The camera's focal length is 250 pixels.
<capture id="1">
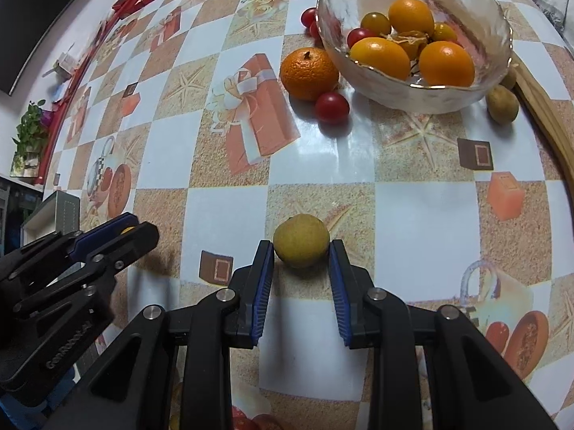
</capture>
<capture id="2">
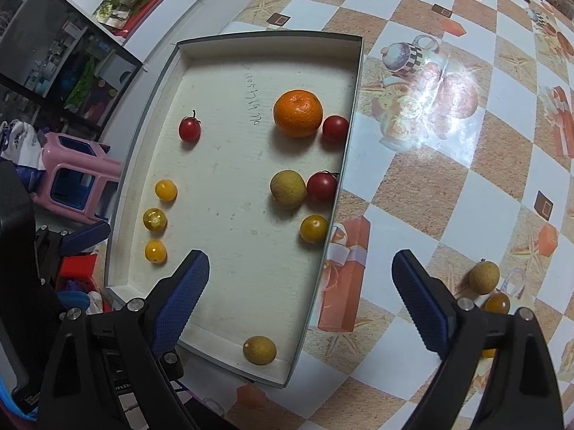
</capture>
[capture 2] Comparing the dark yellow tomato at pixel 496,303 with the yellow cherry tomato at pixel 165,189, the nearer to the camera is the dark yellow tomato.
